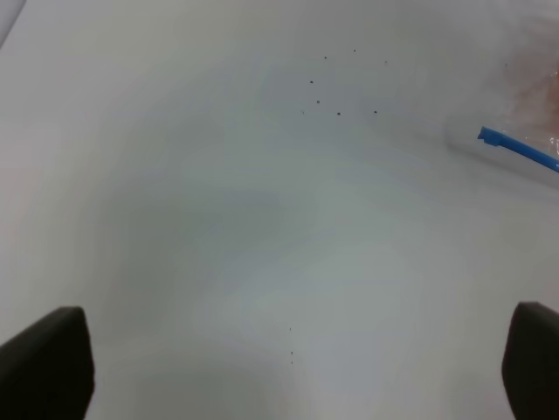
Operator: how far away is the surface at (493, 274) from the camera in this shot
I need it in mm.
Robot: 353 millimetres.
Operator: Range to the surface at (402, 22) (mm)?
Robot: 478 millimetres.
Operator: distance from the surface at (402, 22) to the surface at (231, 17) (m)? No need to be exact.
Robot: 0.15 metres.
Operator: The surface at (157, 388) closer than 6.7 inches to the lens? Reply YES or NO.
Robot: NO.
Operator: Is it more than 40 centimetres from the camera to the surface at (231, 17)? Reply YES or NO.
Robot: YES.
